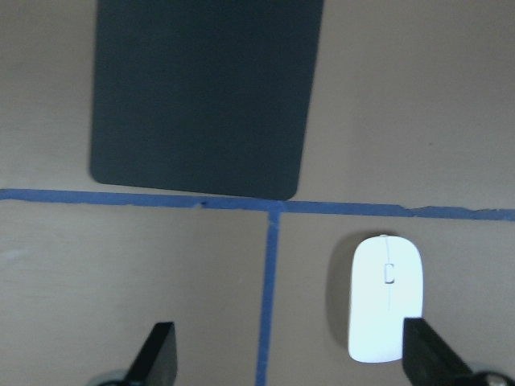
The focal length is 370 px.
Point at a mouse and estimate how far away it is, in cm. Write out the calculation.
Location: (387, 277)
Opposite edges: (383, 361), (388, 236)
Size in pixels = sqrt((388 - 383)^2 + (361 - 236)^2) = 125 px
Real size: about 10.4 cm
Depth = focal length * real size / size in pixels = 370 * 10.4 / 125 = 30.8 cm
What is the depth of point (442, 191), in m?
0.303
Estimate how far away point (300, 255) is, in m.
0.309
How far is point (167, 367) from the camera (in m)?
0.133
